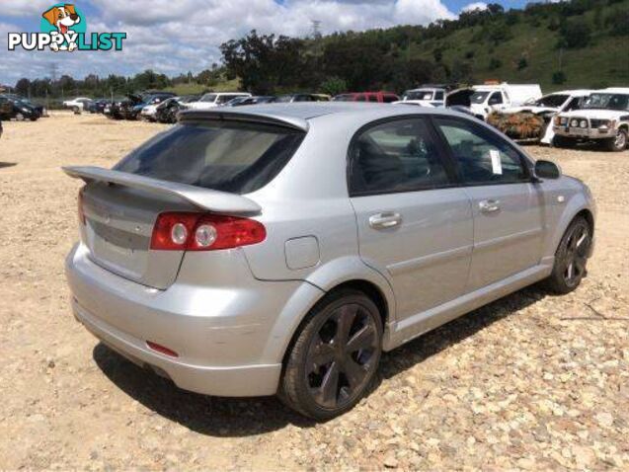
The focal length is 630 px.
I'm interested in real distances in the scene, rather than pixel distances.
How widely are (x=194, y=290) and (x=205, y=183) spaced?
580mm

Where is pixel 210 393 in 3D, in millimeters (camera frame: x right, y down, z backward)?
(-499, 758, -3016)

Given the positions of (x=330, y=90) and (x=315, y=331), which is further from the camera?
(x=330, y=90)

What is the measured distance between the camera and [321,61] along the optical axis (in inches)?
2820

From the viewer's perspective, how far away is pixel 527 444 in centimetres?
325

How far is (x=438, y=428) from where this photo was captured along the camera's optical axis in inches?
133

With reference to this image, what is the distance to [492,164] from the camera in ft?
14.5

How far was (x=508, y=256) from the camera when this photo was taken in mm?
4487

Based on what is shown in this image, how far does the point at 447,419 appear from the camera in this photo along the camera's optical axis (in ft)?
11.4

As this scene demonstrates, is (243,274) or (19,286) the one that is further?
(19,286)

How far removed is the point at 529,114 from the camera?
19.8 m

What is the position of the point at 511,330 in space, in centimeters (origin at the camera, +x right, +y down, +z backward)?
(146, 70, -464)

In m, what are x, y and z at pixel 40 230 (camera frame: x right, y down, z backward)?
(-3.23, -0.06, -7.40)

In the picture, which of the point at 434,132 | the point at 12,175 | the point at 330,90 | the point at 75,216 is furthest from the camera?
the point at 330,90

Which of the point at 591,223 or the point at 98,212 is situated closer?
the point at 98,212

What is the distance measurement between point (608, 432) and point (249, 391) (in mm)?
1938

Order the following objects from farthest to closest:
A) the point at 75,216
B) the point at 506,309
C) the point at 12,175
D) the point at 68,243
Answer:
the point at 12,175
the point at 75,216
the point at 68,243
the point at 506,309

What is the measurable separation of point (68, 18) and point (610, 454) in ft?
149

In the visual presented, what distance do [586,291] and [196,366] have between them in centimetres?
392

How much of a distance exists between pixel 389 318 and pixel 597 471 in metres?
1.29

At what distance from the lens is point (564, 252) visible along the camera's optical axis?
521cm

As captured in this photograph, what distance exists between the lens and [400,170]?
370cm

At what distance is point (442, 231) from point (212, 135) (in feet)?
4.86
